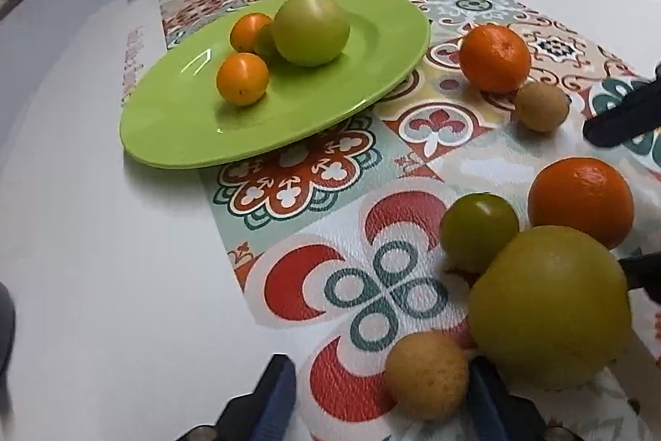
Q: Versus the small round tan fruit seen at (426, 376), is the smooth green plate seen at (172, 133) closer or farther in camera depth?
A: farther
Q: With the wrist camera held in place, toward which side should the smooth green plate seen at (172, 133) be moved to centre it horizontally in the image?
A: right
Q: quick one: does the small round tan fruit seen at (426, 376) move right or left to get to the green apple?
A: left
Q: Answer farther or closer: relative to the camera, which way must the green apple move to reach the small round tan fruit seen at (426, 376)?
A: closer
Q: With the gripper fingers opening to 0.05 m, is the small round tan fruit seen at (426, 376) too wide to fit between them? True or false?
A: False
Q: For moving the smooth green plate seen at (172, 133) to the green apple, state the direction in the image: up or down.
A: up
